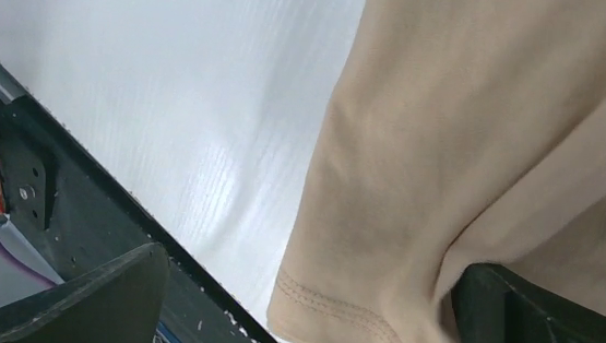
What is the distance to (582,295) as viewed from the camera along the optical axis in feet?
0.422

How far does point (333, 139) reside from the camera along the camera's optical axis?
15.6 cm

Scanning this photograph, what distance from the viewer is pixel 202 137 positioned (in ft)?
0.707

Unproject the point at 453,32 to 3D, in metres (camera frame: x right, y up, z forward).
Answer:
(0.041, 0.038, 0.128)

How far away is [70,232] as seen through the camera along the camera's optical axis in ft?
1.056

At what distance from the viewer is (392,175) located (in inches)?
5.76

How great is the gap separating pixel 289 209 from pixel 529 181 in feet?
0.329

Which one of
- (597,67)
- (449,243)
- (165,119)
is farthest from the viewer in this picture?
(165,119)

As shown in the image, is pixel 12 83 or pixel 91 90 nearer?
pixel 91 90

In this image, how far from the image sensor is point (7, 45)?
0.964 feet

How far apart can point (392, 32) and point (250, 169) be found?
91 mm

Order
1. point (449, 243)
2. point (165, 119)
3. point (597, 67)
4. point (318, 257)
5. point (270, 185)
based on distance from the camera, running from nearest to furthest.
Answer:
point (597, 67), point (449, 243), point (318, 257), point (270, 185), point (165, 119)

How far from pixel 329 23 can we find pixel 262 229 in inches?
3.80

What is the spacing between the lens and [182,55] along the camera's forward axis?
20.5 cm

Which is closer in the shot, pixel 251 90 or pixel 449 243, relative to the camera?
pixel 449 243

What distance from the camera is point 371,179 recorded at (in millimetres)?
151

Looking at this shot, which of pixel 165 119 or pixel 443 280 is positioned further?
pixel 165 119

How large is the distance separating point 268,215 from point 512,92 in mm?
118

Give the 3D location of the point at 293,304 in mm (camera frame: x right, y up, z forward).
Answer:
(-4, -52, 181)

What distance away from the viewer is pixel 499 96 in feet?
0.405

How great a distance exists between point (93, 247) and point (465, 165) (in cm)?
26.1

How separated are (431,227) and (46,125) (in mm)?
254

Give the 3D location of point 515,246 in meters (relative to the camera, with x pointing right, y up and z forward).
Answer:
(0.060, -0.021, 0.127)
